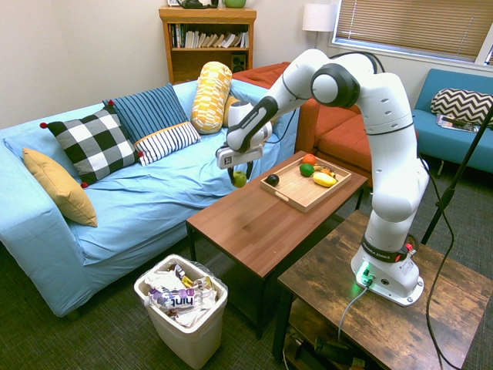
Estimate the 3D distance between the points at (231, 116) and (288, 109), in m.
0.256
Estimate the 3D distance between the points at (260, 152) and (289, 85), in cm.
42.1
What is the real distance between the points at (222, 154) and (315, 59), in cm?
50.5
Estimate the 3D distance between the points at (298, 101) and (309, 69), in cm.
10.5
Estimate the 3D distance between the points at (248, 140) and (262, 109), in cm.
12.2
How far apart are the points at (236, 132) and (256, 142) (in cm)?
8.7
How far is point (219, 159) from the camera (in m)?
1.188
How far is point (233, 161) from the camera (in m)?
1.221
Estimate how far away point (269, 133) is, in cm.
109.9
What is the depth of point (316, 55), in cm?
82.1
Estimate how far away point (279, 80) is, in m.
0.909
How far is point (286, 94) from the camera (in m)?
0.895
